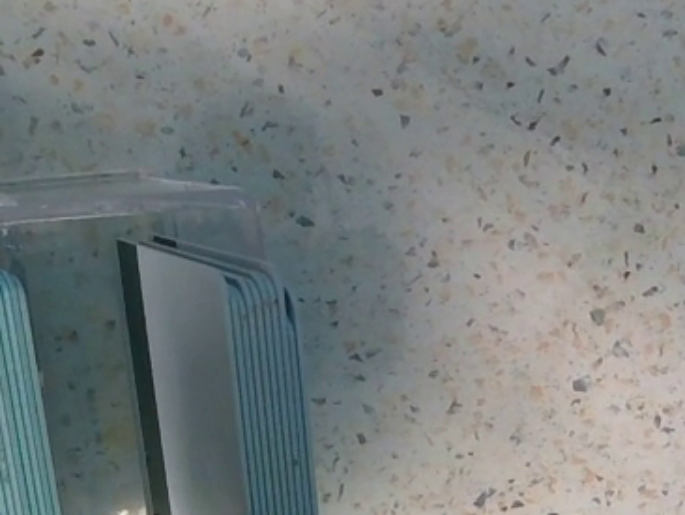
depth of point (x=554, y=122) (cm): 16.7
distance camera to point (x=627, y=66) (cm): 16.7
depth to point (x=395, y=68) (cm): 16.0
range point (x=554, y=122) to point (x=594, y=495) (cm): 9.3
sensor-to-point (x=378, y=315) distance (cm): 16.8
distance point (x=334, y=173) to point (x=378, y=315) (cm): 3.4
camera range to point (x=594, y=495) (cm): 18.2
